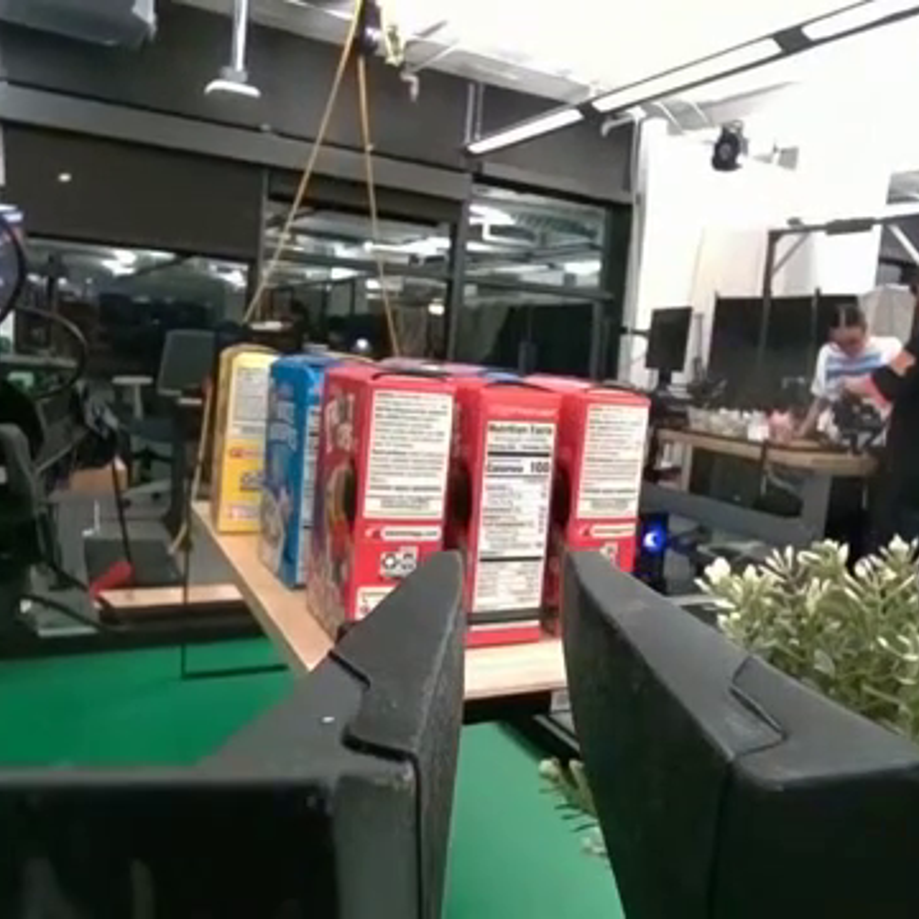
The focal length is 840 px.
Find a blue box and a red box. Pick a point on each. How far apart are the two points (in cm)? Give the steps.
Blue box: pixel (299, 368), depth: about 44.6 cm
Red box: pixel (386, 409), depth: about 34.6 cm
Offset in the image plane: about 6.1 cm
Depth offset = 44.6 - 34.6 = 10.0 cm
Straight-line distance = sqrt(offset in the image plane^2 + depth offset^2) = sqrt(6.1^2 + 10.0^2) = 11.7 cm
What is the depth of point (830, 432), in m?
3.346
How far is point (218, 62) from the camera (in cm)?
444.4
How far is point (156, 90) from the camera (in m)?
4.330
